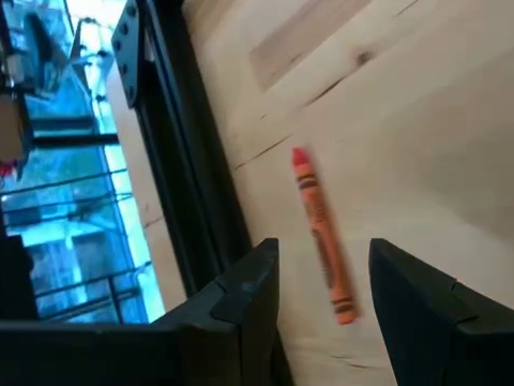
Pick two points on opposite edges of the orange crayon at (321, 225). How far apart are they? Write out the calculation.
Physical size ≈ 8.5 cm
Edges: (299, 148), (349, 323)
Apparent size = √((349 - 299)² + (323 - 148)²) = 182 px
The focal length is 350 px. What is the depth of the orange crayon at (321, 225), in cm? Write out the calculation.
Distance from the camera = focal length × physical size / apparent size = 350 × 8.5 / 182 = 16.3 cm
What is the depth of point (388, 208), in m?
0.140
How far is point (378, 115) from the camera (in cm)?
13.6
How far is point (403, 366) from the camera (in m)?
0.080
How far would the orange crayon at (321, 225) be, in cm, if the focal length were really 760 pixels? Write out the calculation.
Distance from the camera = focal length × physical size / apparent size = 760 × 8.5 / 182 = 35.5 cm
